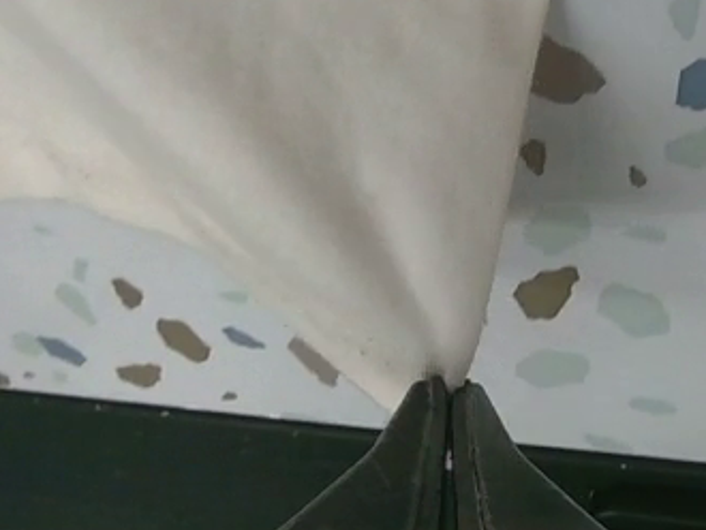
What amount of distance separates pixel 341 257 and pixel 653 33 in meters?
0.078

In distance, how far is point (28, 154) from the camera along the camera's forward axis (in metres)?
0.206

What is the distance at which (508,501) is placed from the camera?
0.085 meters

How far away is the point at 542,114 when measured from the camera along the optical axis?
6.04 inches

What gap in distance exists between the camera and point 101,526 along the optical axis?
368mm

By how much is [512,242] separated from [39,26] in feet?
0.344

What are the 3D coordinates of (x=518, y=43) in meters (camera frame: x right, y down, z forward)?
(0.028, -0.037, 0.140)

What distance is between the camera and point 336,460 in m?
0.268

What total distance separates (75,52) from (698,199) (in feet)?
0.413

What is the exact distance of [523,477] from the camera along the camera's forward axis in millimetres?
93

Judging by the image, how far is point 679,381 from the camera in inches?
7.66

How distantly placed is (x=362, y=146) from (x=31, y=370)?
17.7 cm

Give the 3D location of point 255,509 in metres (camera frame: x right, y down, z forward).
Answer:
(-0.035, 0.089, 0.310)

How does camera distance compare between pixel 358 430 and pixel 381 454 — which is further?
pixel 358 430

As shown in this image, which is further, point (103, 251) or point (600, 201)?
point (103, 251)

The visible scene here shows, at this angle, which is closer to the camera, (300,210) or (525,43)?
(525,43)

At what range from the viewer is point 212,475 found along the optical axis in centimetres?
30.1

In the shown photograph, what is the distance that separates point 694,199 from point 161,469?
222 mm

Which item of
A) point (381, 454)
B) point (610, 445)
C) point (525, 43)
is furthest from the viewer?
point (610, 445)

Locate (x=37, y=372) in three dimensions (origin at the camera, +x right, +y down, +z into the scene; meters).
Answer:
(-0.104, 0.036, 0.293)

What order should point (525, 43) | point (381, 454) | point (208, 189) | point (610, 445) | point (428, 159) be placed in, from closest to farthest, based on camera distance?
point (381, 454), point (525, 43), point (428, 159), point (208, 189), point (610, 445)

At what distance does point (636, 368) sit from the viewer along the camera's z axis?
0.196 metres

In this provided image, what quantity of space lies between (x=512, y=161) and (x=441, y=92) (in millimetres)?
18
